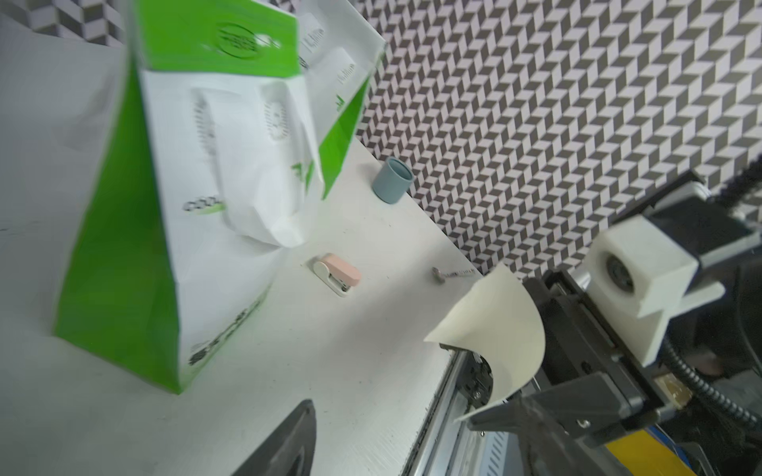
Input: The cream receipt, left or right of the fingertips, and how much in inches?
Output: Right by 2 in
Input: left or right of the jaws: the pink stapler
Output: Left
Input: With 24 in more along my pointing direction, would I still be short of the pink stapler? Return a boolean.
Output: False
